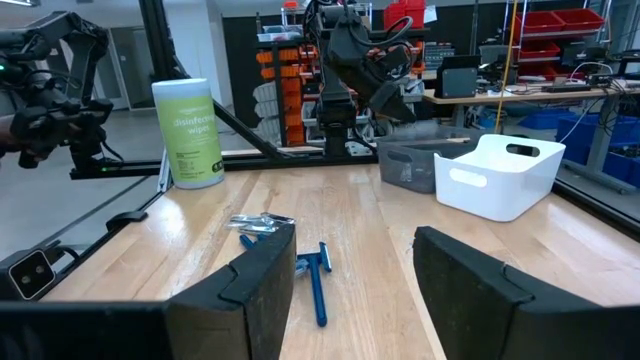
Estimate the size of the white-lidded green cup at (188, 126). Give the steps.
Physical span ≈ 21.0 cm
Edges: (179, 80), (200, 187)
Apparent span = √((200 − 179)² + (187 − 80)²) = 109 px
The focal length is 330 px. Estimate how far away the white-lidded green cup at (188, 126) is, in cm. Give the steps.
Distance from the camera = focal length × physical span / apparent span = 330 × 21.0 / 109 = 63.6 cm
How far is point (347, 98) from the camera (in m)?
0.716
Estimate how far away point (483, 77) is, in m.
2.665
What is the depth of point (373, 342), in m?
0.289
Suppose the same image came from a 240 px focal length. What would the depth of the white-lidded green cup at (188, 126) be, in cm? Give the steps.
Distance from the camera = focal length × physical span / apparent span = 240 × 21.0 / 109 = 46.2 cm
